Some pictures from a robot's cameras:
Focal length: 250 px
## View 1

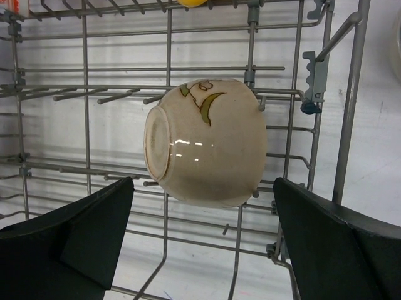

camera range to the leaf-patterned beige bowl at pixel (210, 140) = 169 millimetres
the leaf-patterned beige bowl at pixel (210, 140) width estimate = 96 millimetres
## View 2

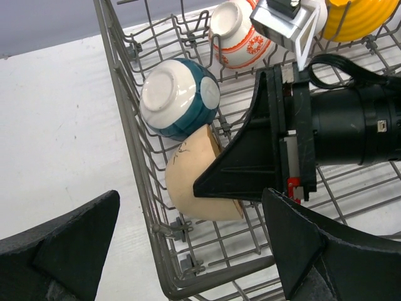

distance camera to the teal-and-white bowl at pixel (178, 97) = 287 millimetres
